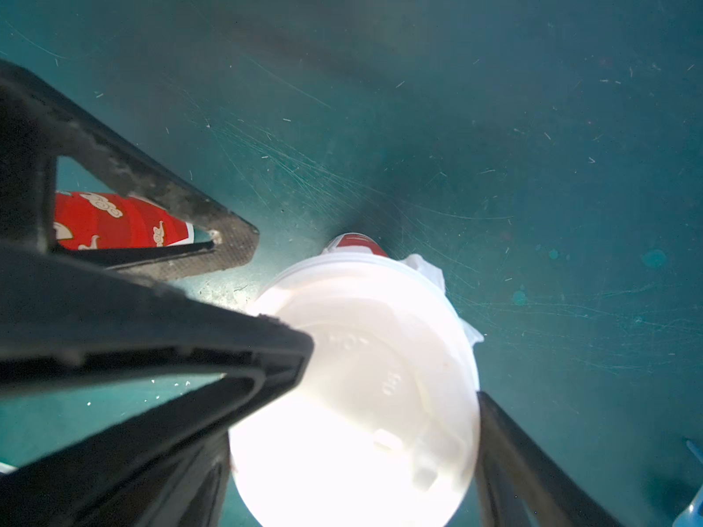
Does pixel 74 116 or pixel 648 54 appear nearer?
pixel 74 116

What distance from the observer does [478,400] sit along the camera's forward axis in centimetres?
9.4

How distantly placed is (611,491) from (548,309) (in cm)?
19.5

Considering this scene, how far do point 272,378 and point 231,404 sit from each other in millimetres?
11

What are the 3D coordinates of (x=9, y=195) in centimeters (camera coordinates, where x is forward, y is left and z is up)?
(7.0, 8.4, 1.6)

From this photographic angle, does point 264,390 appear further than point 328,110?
No

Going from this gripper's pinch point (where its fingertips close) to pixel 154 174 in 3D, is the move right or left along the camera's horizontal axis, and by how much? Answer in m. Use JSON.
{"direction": "left", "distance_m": 0.054}

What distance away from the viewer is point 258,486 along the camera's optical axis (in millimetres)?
98

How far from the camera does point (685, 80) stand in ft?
0.767

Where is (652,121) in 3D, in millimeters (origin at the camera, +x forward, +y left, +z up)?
(240, -245, 108)

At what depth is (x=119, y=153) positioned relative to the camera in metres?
0.076

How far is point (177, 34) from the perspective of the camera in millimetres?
228

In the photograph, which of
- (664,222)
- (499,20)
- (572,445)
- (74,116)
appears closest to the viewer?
(74,116)

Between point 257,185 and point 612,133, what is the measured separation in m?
0.298

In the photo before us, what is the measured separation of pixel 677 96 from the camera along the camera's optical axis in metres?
0.236

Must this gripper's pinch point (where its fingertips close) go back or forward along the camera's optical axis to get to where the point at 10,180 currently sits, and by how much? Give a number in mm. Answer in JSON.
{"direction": "back", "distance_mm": 29}

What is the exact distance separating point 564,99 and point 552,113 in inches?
0.51

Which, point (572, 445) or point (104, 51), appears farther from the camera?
point (572, 445)

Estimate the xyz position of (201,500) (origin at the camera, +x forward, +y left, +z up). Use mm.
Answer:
(83, 41, -60)

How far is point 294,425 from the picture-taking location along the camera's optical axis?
0.093m

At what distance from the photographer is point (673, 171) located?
248mm

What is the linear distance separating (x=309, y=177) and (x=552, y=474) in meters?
0.229

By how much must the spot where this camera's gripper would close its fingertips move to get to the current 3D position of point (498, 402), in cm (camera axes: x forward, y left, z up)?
(19.5, -14.2, -7.7)

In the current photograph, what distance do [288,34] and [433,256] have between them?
0.686 feet

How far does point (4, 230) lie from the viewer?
2.86 inches

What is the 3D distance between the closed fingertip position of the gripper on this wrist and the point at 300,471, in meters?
0.021

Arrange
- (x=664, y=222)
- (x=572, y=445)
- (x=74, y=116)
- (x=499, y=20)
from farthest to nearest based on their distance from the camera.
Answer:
(x=572, y=445) > (x=664, y=222) > (x=499, y=20) > (x=74, y=116)
